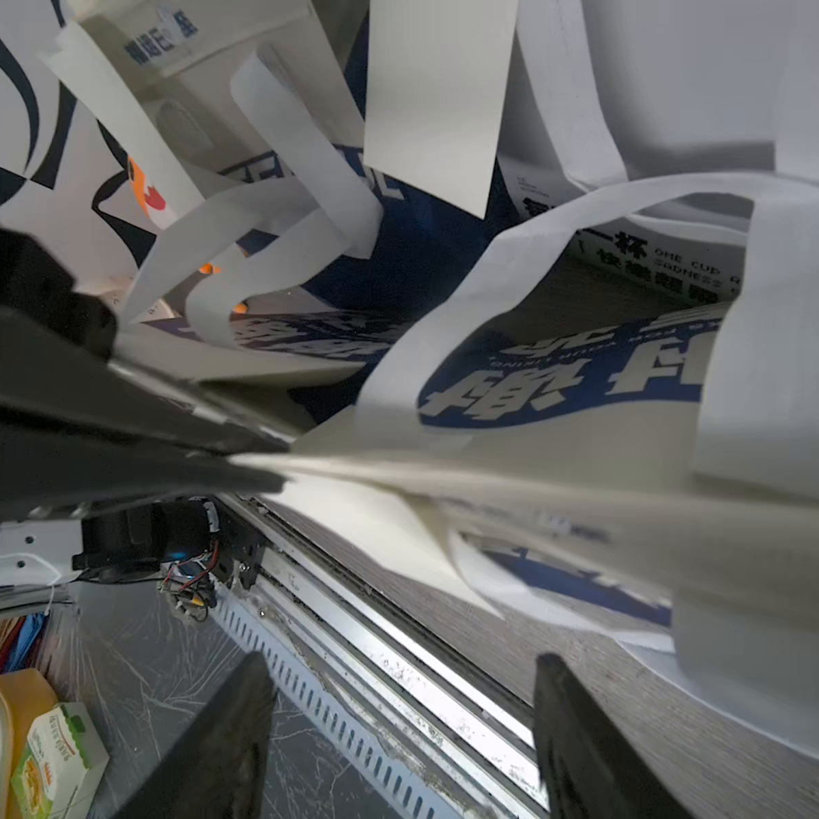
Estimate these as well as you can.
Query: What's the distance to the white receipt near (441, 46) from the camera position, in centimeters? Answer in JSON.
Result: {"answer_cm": 17.1}
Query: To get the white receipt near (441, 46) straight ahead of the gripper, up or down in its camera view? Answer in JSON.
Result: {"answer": "up"}
